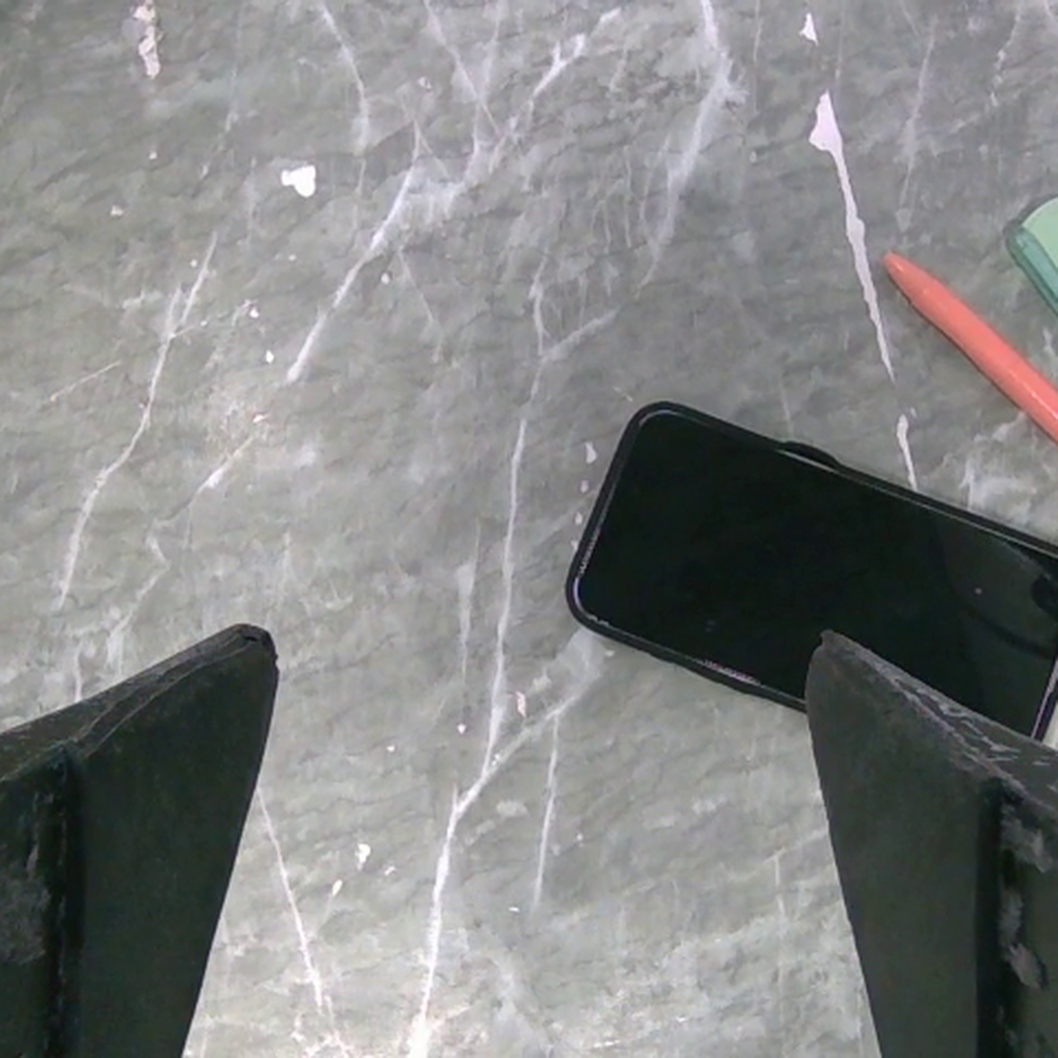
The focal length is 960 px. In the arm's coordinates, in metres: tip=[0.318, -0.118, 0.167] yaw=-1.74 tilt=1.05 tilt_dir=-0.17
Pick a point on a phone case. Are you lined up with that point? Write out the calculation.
Phone case: at (796, 450)
Going straight down, the gripper lands at: (557, 668)
Gap right in the image ~ 0.074 m
Gap up in the image ~ 0.066 m
Image right, in the arm's axes = (cos(yaw), sin(yaw)) = (cos(-1.74), sin(-1.74)) = (-0.168, -0.986)
Image up, in the arm's axes = (-sin(yaw), cos(yaw)) = (0.986, -0.168)
Move = gap right * image right + gap up * image up = 0.074 * (-0.168, -0.986) + 0.066 * (0.986, -0.168) = (0.053, -0.084) m
Goal = tip + move = (0.318, -0.118) + (0.053, -0.084) = (0.371, -0.202) m
Distance to move = sqrt(0.053**2 + (-0.084)**2) = 0.099 m
Lined up (within 0.02 m)? 0.099 >= 0.02, so no
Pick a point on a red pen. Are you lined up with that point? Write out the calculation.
Red pen: at (940, 307)
Going straight down, the gripper lands at: (557, 668)
Gap right in the image ~ 0.121 m
Gap up in the image ~ 0.114 m
Image right, in the arm's axes = (cos(yaw), sin(yaw)) = (cos(-1.74), sin(-1.74)) = (-0.168, -0.986)
Image up, in the arm's axes = (-sin(yaw), cos(yaw)) = (0.986, -0.168)
Move = gap right * image right + gap up * image up = 0.121 * (-0.168, -0.986) + 0.114 * (0.986, -0.168) = (0.092, -0.138) m
Goal = tip + move = (0.318, -0.118) + (0.092, -0.138) = (0.410, -0.256) m
Distance to move = sqrt(0.092**2 + (-0.138)**2) = 0.166 m
Lined up (within 0.02 m)? 0.166 >= 0.02, so no
